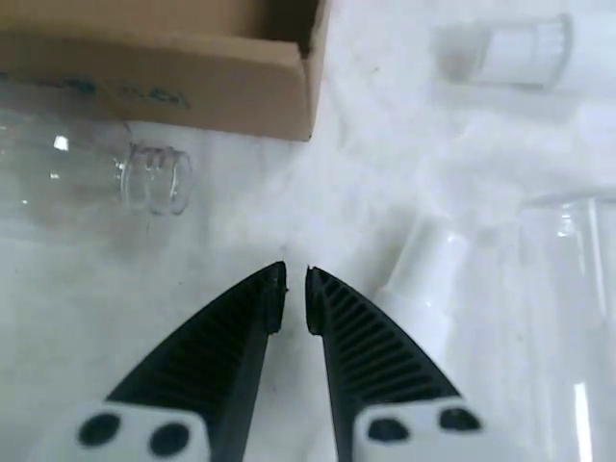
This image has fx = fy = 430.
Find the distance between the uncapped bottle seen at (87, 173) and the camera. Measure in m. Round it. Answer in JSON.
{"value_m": 0.15}
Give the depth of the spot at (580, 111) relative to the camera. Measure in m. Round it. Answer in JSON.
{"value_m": 0.15}
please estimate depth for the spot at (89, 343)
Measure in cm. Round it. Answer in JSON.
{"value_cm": 14}
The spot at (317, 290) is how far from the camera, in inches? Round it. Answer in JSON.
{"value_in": 5}
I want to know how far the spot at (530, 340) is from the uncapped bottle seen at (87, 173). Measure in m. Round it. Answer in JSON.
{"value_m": 0.16}
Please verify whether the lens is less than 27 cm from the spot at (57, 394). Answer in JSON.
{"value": true}
